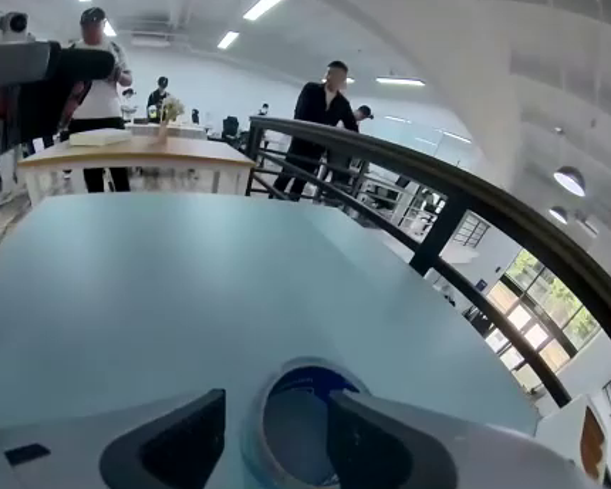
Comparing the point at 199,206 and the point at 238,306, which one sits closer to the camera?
the point at 238,306

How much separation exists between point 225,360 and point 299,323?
101mm

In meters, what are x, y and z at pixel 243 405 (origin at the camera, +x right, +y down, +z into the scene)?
(-0.048, 0.133, 0.142)

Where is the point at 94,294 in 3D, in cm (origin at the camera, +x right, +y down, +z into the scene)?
(-23.1, 4.7, 16.5)

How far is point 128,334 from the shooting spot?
0.15m

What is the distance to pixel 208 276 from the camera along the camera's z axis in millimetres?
258

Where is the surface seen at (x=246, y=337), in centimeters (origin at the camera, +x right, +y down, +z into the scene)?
(-6.0, 9.6, 20.2)

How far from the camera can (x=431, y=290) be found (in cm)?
46.7

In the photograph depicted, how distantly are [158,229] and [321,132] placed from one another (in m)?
0.80

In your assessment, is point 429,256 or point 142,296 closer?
point 142,296

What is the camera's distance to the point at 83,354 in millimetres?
112

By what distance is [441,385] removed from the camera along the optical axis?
234 mm

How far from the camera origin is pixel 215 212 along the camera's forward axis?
0.42 meters

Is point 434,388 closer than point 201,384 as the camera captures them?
No

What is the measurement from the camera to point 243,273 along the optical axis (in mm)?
288

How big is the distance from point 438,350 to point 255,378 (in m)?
0.29

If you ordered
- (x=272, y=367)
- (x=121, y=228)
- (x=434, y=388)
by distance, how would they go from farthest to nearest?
(x=121, y=228) → (x=434, y=388) → (x=272, y=367)

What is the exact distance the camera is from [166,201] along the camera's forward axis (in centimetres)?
40.2

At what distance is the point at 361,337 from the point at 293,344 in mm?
99

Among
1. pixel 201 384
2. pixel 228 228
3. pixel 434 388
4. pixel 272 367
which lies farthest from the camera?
pixel 228 228

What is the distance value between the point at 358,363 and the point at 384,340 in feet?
0.22

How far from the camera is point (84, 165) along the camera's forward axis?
0.60 meters

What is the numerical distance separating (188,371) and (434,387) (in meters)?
0.30
